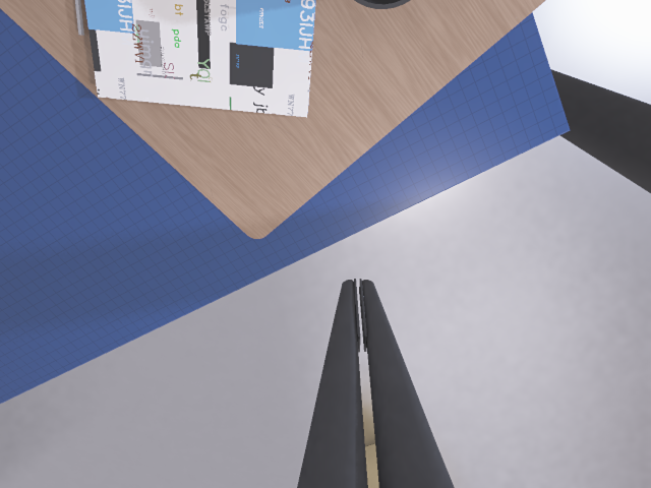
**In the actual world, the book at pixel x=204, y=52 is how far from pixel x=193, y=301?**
11.3 inches

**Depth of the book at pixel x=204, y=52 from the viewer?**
16.5 inches

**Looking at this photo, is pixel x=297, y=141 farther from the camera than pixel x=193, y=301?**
no

